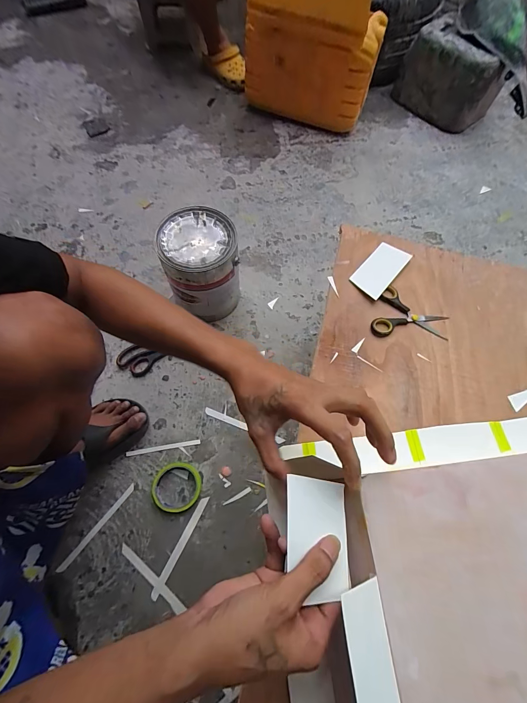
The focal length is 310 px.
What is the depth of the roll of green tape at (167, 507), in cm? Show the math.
Edges: (176, 462), (176, 514)
Physical size ~ 10.3 cm
Apparent size = 514 - 462 = 52 px
Distance = focal length * physical size / apparent size = 310 * 10.3 / 52 = 61.4 cm
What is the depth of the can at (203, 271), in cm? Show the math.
Edges: (204, 206), (204, 320)
Physical size ~ 25.8 cm
Apparent size = 320 - 206 = 114 px
Distance = focal length * physical size / apparent size = 310 * 25.8 / 114 = 70.2 cm
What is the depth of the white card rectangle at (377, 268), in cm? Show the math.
Edges: (398, 248), (361, 291)
Physical size ~ 9.8 cm
Apparent size = sqrt((398 - 361)**2 + (291 - 248)**2) = 57 px
Distance = focal length * physical size / apparent size = 310 * 9.8 / 57 = 53.3 cm
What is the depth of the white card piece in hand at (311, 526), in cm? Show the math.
Edges: (311, 477), (318, 604)
Physical size ~ 10.9 cm
Apparent size = sqrt((318 - 311)**2 + (604 - 477)**2) = 127 px
Distance = focal length * physical size / apparent size = 310 * 10.9 / 127 = 26.6 cm
